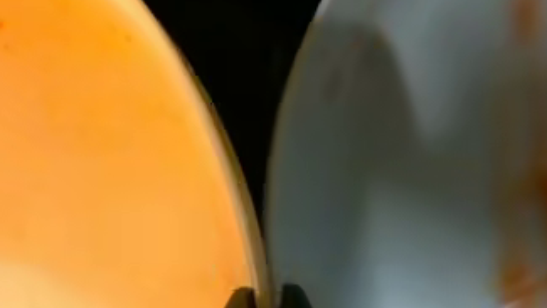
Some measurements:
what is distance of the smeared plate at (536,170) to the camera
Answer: 115 mm
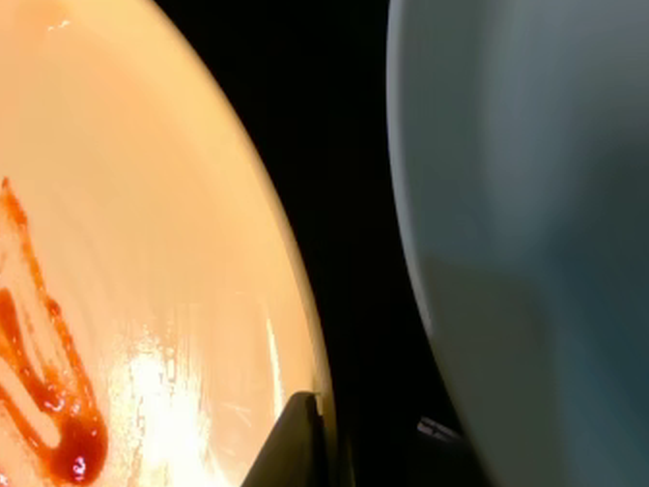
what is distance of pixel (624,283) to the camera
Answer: 77 mm
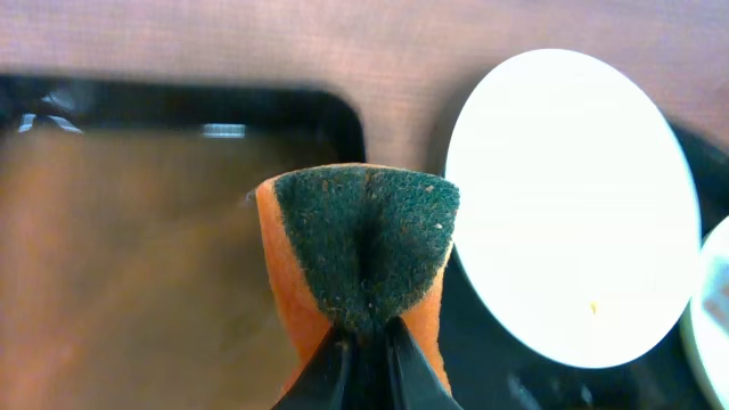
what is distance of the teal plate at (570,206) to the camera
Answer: 239 mm
